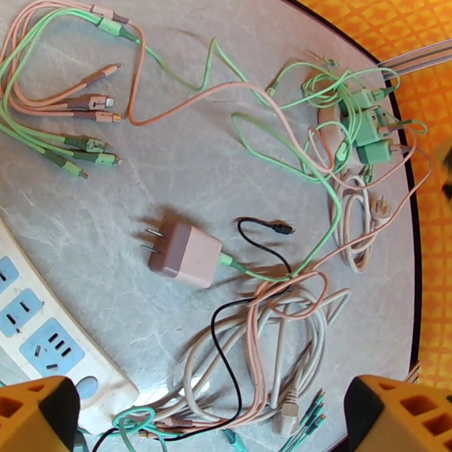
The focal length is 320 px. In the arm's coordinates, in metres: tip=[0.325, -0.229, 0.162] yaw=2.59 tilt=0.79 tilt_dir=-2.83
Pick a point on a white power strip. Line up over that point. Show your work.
White power strip: at (4, 289)
Where the gripper would land: (97, 319)
Offset right in the image ≈ -0.069 m
Offset up in the image ≈ 0.023 m
Image right, in the arm's axes = (cos(yaw), sin(yaw)) = (cos(2.59), sin(2.59)) = (-0.852, 0.524)
Image up, in the arm's axes = (-sin(yaw), cos(yaw)) = (-0.524, -0.852)
Move = offset right · image right + offset up · image up = -0.069 · (-0.852, 0.524) + 0.023 · (-0.524, -0.852) = (0.047, -0.056) m
New position = tip + move = (0.325, -0.229) + (0.047, -0.056) = (0.372, -0.285) m
Length of the move = √(0.047² + (-0.056)²) = 0.073 m
Lined up to begin with (within 0.02 m)? 0.073 ≥ 0.02, so no
